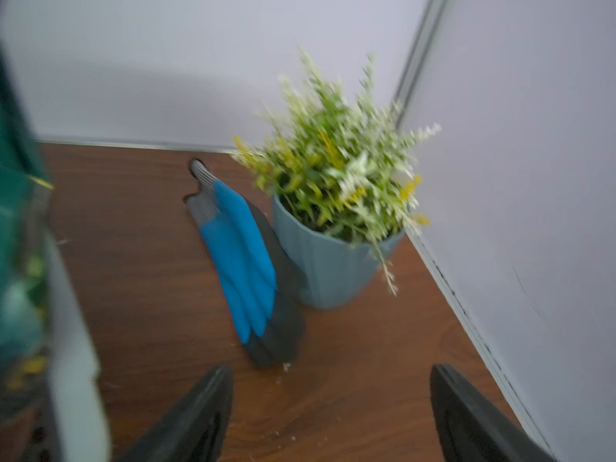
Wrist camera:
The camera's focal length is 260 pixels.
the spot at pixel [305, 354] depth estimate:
28 centimeters
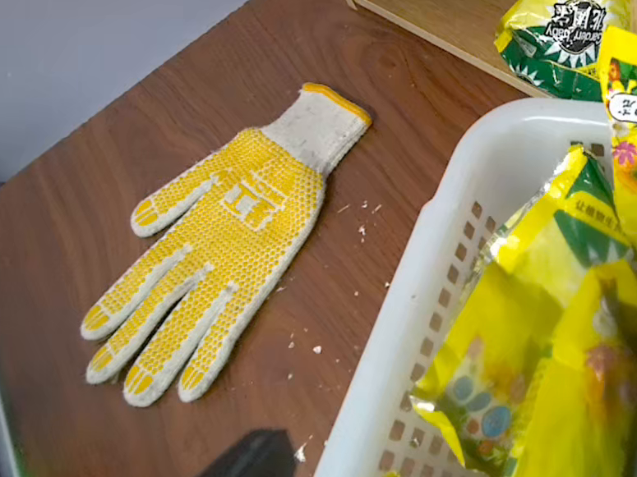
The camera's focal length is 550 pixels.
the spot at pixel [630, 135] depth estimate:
19 centimeters
